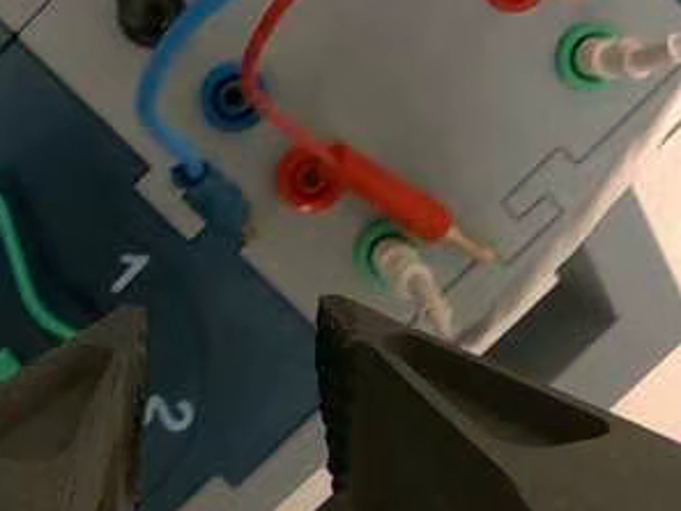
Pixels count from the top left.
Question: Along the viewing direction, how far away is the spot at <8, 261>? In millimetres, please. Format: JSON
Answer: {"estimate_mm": 189}

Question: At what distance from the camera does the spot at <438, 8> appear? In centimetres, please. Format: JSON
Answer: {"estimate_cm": 19.6}

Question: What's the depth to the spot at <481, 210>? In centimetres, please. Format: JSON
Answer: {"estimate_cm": 20.9}

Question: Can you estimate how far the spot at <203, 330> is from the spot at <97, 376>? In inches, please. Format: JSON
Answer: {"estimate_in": 3.9}

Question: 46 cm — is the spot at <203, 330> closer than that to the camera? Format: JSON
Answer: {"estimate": true}

